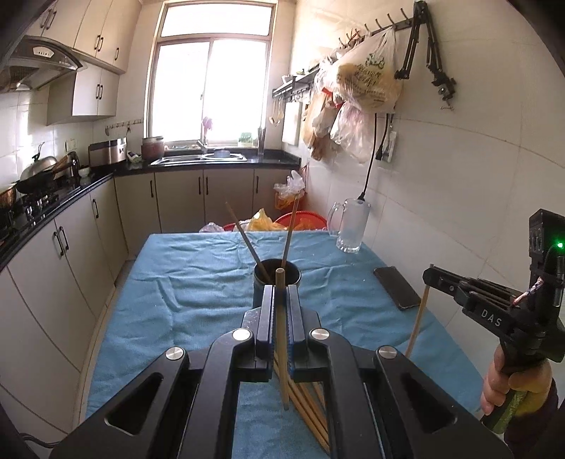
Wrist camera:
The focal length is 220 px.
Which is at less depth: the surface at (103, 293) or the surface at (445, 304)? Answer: The closer one is the surface at (445, 304).
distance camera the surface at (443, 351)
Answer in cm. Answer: 31.0 centimetres from the camera.
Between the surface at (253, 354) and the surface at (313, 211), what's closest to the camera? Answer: The surface at (253, 354) is closer to the camera.
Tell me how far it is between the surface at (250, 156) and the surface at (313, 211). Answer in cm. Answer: 75.8 centimetres
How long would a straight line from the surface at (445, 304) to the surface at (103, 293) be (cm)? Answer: They're about 177.2 centimetres apart.
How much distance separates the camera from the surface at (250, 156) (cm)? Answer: Around 173.2 centimetres.
